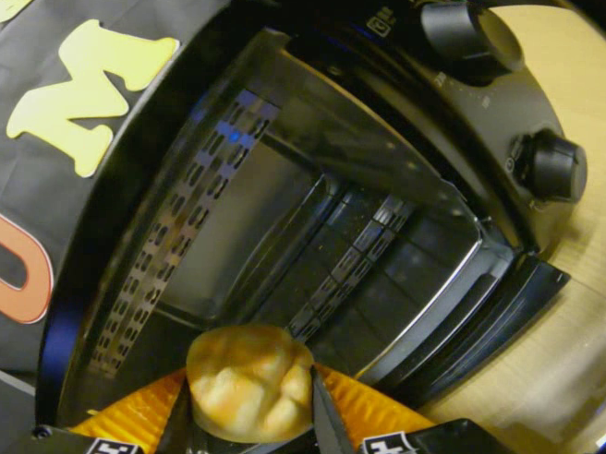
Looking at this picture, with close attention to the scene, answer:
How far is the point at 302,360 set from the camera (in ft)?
0.422

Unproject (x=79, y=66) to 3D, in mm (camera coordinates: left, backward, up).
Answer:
(423, -382, 398)

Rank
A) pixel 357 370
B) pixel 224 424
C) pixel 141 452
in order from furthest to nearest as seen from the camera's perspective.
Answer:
pixel 357 370, pixel 224 424, pixel 141 452

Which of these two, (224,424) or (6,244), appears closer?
(224,424)

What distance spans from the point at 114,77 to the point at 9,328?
0.741m

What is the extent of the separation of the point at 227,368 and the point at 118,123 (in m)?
0.539

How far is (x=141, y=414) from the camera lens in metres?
0.071

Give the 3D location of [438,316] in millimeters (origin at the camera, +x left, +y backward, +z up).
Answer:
(-84, -156, -57)

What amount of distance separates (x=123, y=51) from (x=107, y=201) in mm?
591

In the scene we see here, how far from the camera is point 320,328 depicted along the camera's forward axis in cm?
22.6

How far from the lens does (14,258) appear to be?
403 millimetres

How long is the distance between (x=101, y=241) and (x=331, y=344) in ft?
0.604

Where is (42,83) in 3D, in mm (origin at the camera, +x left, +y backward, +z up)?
(521, -362, 380)

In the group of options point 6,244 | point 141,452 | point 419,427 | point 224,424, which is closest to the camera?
point 141,452

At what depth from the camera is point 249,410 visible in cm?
9.7

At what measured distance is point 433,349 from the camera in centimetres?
15.0

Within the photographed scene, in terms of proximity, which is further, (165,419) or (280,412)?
(280,412)

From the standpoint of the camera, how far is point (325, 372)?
0.410 feet

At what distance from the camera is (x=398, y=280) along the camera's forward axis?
0.193 m

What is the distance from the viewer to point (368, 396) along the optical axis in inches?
3.86

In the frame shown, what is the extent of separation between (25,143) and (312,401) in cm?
70.4

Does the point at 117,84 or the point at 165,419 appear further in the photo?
the point at 117,84

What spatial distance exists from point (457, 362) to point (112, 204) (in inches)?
7.44
